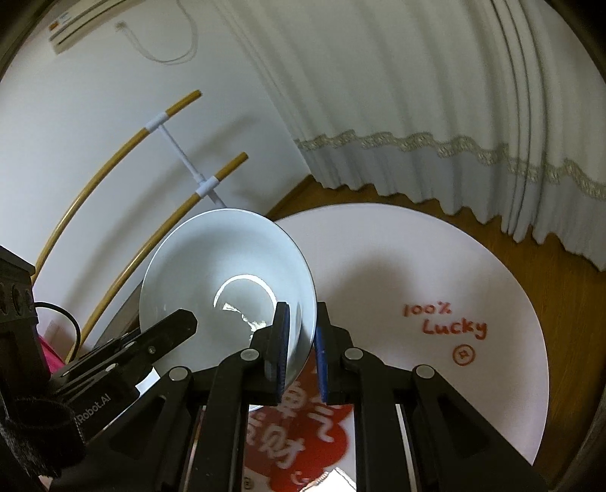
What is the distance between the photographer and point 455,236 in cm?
22.8

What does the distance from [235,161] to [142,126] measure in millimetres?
666

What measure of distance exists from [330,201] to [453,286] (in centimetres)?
149.6

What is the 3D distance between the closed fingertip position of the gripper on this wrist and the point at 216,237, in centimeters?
6.7

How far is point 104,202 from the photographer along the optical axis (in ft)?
3.360

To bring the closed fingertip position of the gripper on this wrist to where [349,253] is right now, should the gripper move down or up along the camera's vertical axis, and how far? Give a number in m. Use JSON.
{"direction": "up", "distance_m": 0.031}

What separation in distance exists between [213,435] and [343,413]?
17.9cm

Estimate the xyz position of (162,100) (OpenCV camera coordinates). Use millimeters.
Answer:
(-830, -921, 1039)

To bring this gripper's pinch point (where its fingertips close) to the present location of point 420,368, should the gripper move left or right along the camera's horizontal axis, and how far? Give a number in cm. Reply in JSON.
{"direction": "right", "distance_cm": 4.1}

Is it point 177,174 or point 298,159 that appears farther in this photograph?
point 298,159

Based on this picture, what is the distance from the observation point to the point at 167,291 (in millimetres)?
135

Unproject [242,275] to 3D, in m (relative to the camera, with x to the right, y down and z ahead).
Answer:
(-0.035, 0.017, 0.149)

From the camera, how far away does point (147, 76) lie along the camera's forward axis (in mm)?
898

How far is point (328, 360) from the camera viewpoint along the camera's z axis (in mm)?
76

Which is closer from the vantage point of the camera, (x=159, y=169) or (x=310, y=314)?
(x=310, y=314)

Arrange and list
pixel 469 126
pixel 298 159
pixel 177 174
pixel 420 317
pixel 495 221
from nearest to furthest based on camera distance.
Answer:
pixel 420 317, pixel 469 126, pixel 495 221, pixel 177 174, pixel 298 159

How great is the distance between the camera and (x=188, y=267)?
14.0 cm

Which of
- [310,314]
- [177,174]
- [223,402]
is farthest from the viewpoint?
[177,174]

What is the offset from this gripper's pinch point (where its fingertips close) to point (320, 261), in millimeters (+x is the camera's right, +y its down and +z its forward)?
(31, -21, 186)

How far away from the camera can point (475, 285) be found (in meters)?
0.184

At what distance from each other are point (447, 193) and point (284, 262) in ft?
3.788

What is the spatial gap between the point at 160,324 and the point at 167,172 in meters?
1.416

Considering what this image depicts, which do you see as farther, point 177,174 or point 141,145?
point 177,174

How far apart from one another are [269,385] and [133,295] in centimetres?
159.2

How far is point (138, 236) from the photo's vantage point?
1.229 meters

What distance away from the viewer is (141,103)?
0.966 m

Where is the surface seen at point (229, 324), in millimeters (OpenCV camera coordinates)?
(-46, 51, 149)
